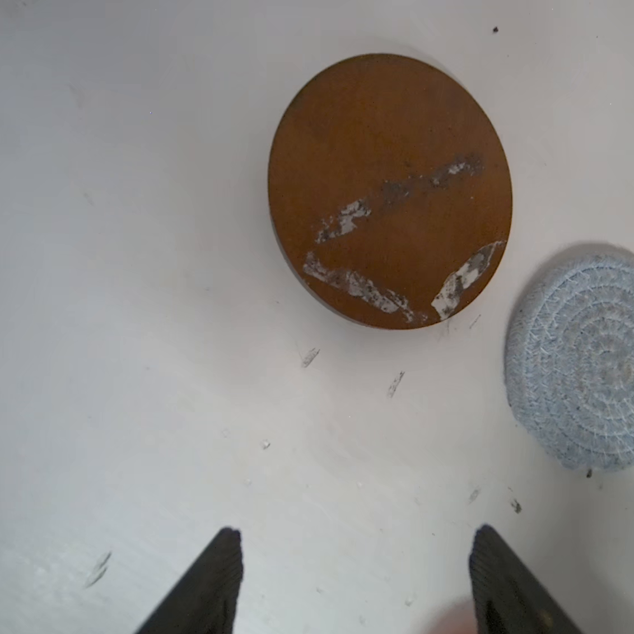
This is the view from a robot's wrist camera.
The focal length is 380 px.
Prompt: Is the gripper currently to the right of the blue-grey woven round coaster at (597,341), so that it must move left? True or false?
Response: False

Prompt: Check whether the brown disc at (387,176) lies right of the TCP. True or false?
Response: True

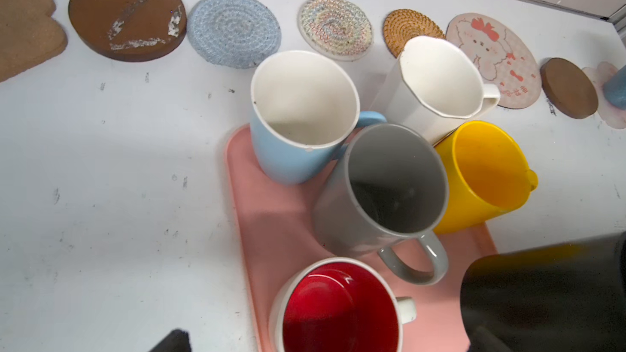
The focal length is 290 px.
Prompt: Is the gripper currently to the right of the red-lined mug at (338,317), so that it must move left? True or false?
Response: False

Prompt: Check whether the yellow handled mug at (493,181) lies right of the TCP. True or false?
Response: True

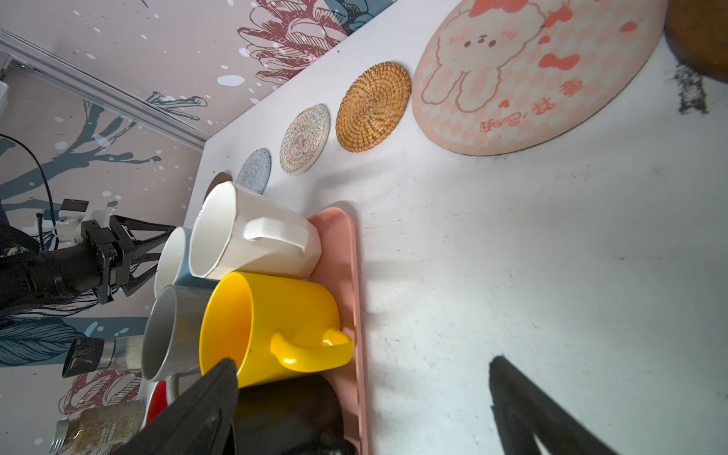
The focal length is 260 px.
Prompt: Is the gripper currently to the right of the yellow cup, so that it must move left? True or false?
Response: True

